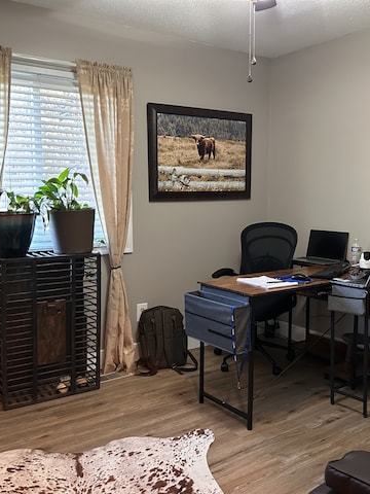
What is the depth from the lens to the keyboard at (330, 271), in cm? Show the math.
Edge pixels: (310, 276), (350, 266)
True span across the view ≈ 27.7 cm
Apparent span = √((350 - 310)² + (276 - 266)²) = 41 px
Focal length ≈ 490 px
Depth = focal length · true span / apparent span = 490 · 27.7 / 41 = 331.0 cm
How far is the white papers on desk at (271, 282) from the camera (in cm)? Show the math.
Edge pixels: (236, 280), (298, 284)
True span across the view ≈ 37.7 cm
Apparent span = √((298 - 236)² + (284 - 280)²) = 62 px
Depth = focal length · true span / apparent span = 490 · 37.7 / 62 = 298.0 cm
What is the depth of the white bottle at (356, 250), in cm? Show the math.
Edge pixels: (355, 238), (356, 264)
True span across the view ≈ 19.7 cm
Apparent span = √((356 - 355)² + (264 - 238)²) = 26 px
Depth = focal length · true span / apparent span = 490 · 19.7 / 26 = 371.3 cm
